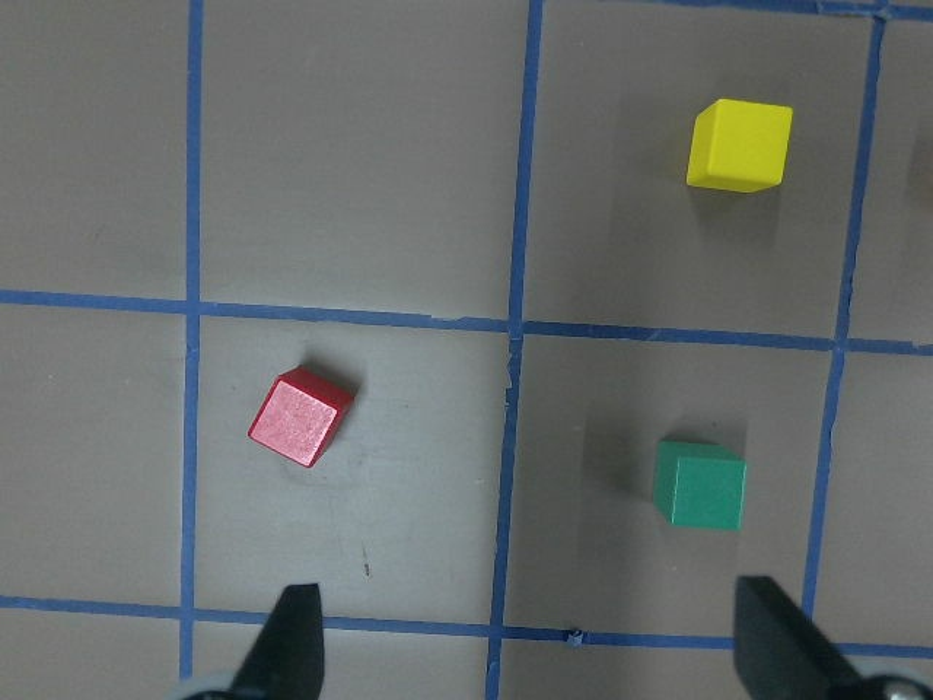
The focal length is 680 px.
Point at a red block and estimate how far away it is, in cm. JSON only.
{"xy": [299, 416], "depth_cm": 45.6}
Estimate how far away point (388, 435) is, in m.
0.51
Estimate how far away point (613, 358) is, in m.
0.50
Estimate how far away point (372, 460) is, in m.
0.51
